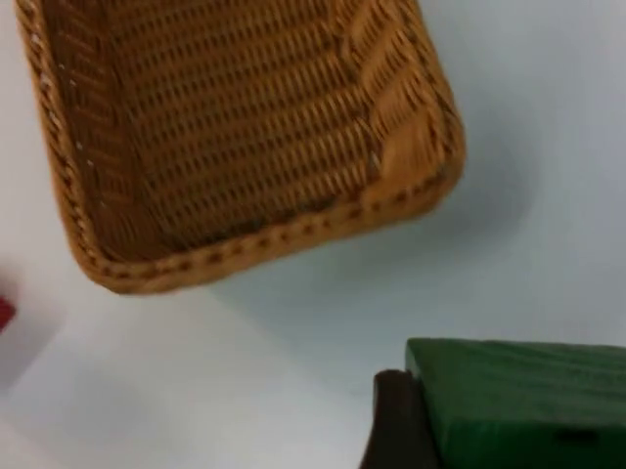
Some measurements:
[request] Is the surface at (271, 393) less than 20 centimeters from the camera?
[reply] Nope
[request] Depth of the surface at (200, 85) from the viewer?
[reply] The camera is 36 centimeters from the surface at (200, 85).
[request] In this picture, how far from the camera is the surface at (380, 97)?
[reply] 33 centimeters from the camera.
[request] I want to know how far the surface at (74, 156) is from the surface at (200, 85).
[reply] I'd say 10 centimeters.
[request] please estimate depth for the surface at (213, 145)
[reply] Depth: 35 centimeters.
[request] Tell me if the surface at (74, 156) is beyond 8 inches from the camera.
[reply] Yep
